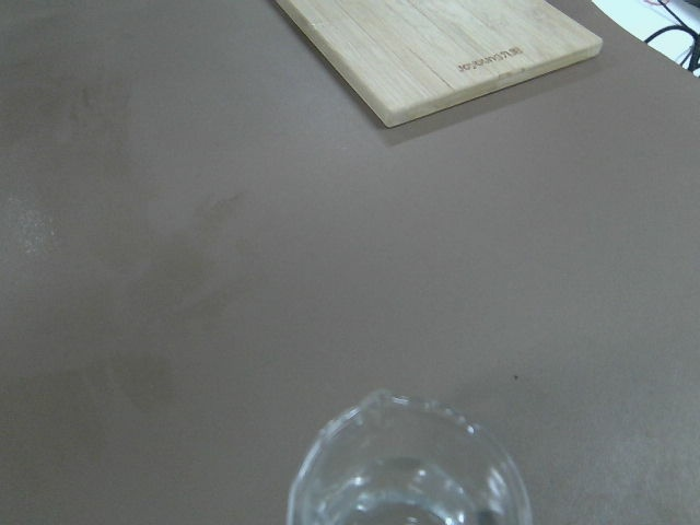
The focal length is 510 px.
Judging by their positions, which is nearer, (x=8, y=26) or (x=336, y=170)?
(x=336, y=170)

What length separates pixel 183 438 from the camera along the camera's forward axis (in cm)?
27.0

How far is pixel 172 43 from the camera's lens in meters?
0.49

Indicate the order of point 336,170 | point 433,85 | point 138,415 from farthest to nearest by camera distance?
1. point 433,85
2. point 336,170
3. point 138,415

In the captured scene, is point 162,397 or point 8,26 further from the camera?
point 8,26

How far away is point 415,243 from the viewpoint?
35.2 cm

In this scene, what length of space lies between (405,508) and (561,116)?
34.5 centimetres

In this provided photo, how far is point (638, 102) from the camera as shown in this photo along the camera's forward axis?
451mm

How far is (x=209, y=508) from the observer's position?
0.25 metres

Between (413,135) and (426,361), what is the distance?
0.20 m

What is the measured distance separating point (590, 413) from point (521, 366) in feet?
0.14

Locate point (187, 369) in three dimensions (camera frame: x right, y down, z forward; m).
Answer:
(-0.095, 0.063, 0.293)

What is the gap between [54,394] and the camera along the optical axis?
0.925ft

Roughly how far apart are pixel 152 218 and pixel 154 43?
0.23 metres

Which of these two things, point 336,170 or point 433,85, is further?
point 433,85

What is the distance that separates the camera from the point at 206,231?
1.159 feet

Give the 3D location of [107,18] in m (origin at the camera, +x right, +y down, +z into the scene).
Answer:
(-0.249, -0.248, 0.514)

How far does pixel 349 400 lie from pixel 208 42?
1.264 feet

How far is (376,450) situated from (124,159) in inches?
11.43

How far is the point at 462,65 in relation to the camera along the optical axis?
0.45 metres

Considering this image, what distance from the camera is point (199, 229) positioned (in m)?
0.35

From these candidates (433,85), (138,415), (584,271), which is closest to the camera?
(138,415)

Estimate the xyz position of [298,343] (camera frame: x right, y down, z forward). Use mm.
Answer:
(-32, 50, 304)
